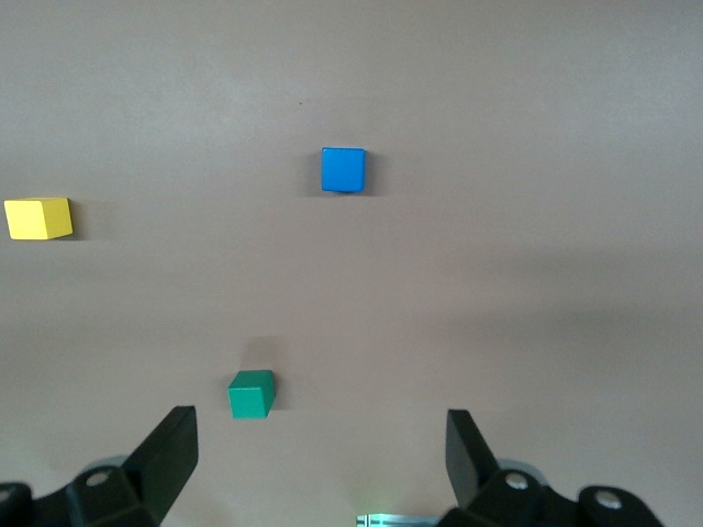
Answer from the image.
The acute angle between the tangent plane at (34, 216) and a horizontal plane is 10 degrees.
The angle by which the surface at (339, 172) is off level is 1 degree.
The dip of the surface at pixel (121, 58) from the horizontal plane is 0 degrees.
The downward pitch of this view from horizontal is 75 degrees.
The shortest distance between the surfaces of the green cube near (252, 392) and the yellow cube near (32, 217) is 0.295 m.
